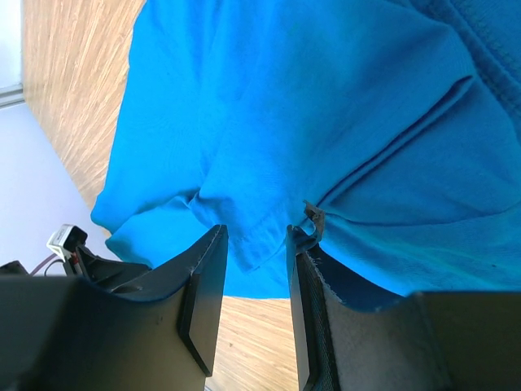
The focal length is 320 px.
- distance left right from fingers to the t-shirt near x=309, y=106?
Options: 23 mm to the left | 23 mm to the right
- 23 mm to the right
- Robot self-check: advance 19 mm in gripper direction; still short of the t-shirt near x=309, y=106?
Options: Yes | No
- Yes
